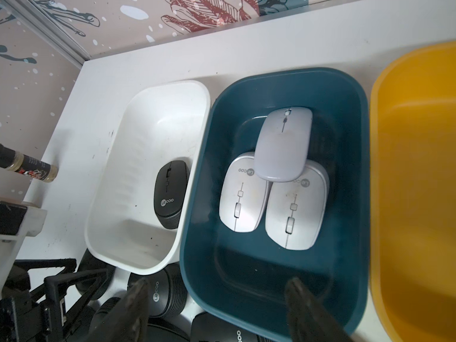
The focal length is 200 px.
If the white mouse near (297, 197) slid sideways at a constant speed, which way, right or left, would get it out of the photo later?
left
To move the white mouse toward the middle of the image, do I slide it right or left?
left
